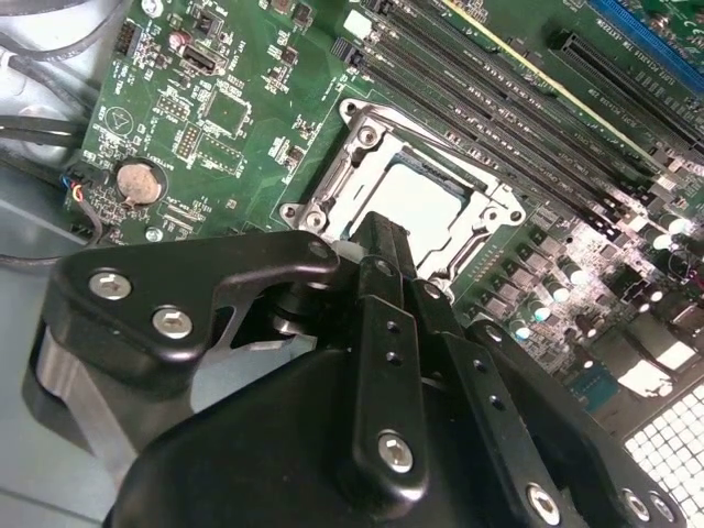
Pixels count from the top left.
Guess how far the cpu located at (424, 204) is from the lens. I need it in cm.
20.4 cm
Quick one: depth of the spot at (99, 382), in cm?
6.6 cm
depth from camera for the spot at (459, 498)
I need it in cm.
6.8 cm
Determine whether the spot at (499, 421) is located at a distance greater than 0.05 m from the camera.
yes
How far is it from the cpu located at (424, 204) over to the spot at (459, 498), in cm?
15.2 cm
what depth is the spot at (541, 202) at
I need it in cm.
21.2 cm
